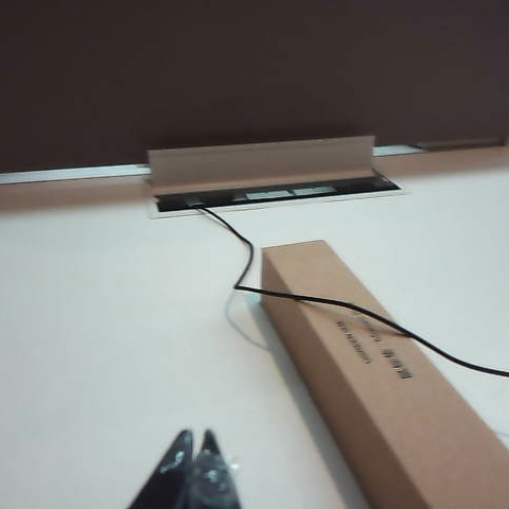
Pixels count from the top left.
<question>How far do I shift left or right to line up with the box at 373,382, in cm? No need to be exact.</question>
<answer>9 cm to the right</answer>
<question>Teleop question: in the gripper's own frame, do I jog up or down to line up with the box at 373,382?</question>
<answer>down</answer>
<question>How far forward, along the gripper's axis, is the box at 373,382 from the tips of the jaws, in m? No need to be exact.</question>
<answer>0.17 m</answer>
